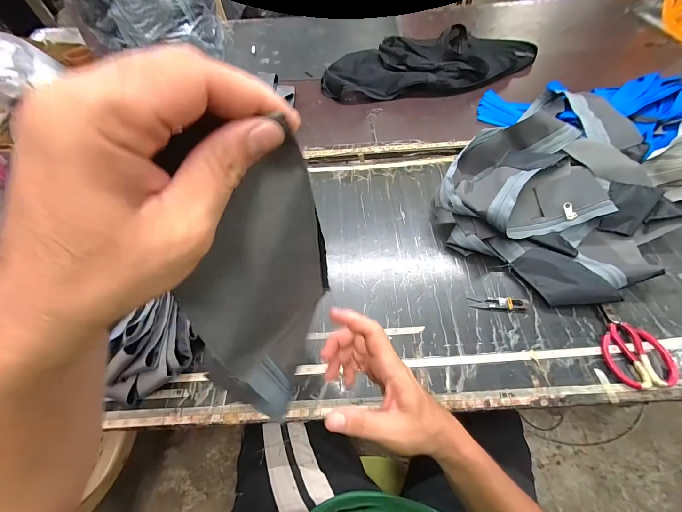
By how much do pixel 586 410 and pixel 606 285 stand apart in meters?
0.79

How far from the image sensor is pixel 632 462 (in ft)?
3.29

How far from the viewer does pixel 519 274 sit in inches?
22.43

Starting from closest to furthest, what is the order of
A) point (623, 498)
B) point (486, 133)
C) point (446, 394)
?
point (446, 394) < point (486, 133) < point (623, 498)

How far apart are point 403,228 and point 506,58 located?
31.19 inches

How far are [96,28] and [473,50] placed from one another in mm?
1118

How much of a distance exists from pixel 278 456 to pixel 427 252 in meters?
0.46

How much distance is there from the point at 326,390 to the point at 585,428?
1.09 m

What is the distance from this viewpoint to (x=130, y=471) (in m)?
1.03

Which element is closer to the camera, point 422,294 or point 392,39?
point 422,294

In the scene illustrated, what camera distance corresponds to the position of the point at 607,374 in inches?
18.66

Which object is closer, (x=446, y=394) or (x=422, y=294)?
(x=446, y=394)

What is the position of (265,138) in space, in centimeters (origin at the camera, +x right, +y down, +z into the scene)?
(-3.5, -5.4, 13.9)

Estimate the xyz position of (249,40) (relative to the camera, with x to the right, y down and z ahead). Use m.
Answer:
(-0.366, -0.861, 1.211)

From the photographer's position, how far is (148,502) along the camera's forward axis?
1.03 metres

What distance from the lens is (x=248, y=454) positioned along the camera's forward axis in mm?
538

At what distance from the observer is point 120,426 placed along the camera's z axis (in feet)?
1.55

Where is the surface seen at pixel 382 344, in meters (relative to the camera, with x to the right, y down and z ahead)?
(0.042, 0.089, 0.307)

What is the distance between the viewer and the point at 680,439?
107.3 centimetres

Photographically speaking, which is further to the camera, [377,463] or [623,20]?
[623,20]

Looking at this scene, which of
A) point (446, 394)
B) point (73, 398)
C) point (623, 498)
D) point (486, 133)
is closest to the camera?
point (73, 398)

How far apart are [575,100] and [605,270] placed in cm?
49.7

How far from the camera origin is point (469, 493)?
11.59 inches
